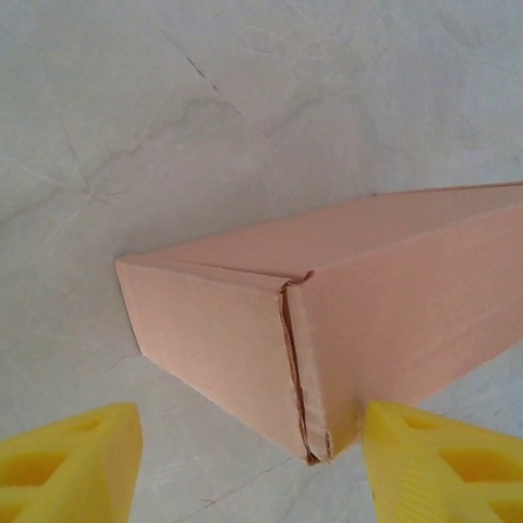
gap fingertips the paper box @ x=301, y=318 (millimeters) = 28
